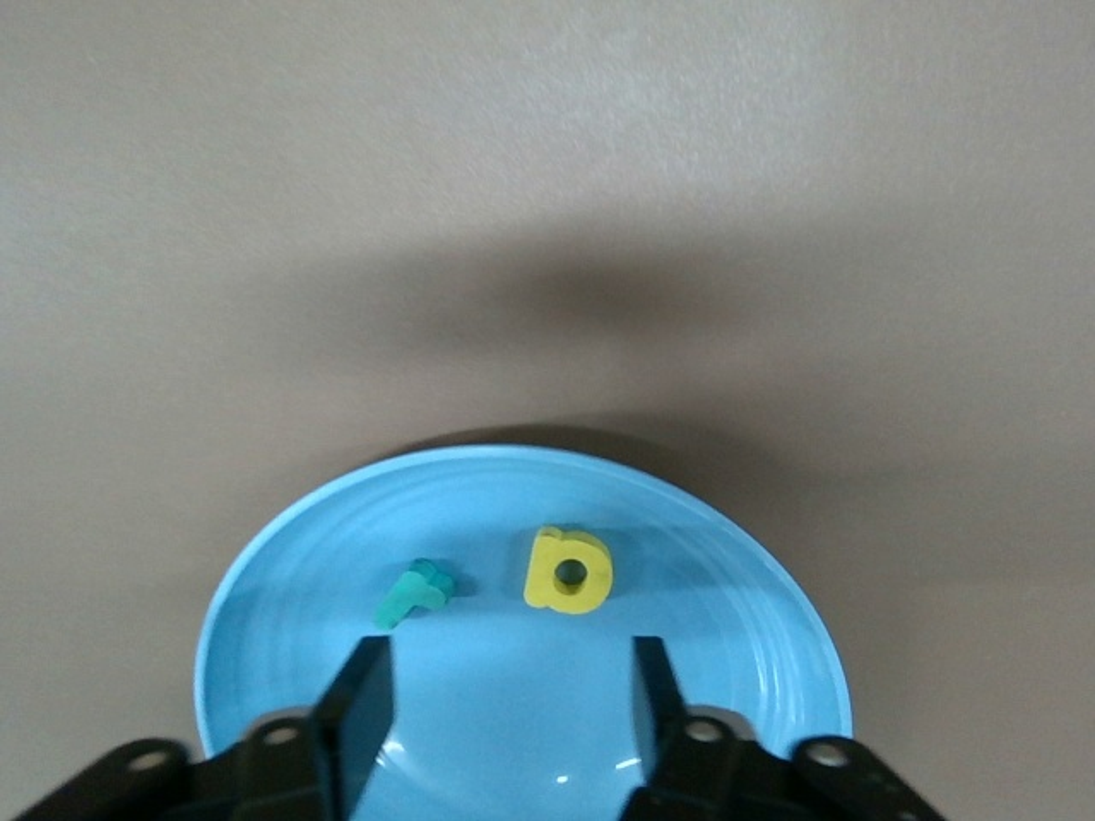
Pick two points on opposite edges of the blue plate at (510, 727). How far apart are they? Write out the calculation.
True size ≈ 17.9 cm
Edge pixels: (202, 633), (827, 633)
Size in the image = 827 − 202 = 625 px
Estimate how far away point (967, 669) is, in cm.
20.6
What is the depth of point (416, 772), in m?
0.227
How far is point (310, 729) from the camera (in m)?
0.116
